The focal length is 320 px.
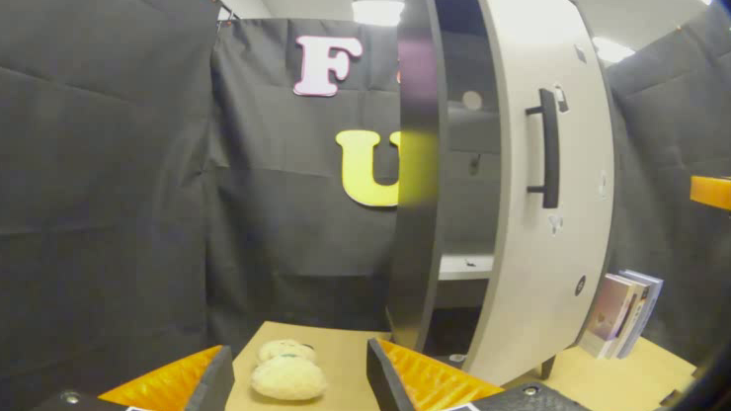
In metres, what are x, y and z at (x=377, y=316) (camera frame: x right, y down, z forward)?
(0.068, 0.514, 1.227)

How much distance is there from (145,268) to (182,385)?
1077 millimetres

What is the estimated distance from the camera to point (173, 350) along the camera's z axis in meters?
0.97

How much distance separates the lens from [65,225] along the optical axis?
592 mm

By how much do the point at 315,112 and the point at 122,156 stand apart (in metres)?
0.77

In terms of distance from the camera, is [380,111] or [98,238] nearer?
[98,238]

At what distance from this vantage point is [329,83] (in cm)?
126.3

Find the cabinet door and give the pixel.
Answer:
[546, 168]

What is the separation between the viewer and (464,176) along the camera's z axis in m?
0.80

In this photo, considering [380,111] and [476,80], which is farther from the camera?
[380,111]

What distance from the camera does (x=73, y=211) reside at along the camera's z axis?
2.022 feet

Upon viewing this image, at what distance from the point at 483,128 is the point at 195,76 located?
3.697 feet

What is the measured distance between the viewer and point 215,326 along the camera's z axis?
1.13 metres

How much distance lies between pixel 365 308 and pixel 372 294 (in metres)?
0.07

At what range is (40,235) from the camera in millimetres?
509

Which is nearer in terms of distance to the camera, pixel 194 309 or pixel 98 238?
pixel 98 238

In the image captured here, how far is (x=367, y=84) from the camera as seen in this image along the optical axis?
50.72 inches

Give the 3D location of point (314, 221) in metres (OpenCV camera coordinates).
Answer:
(-0.191, 0.071, 1.184)
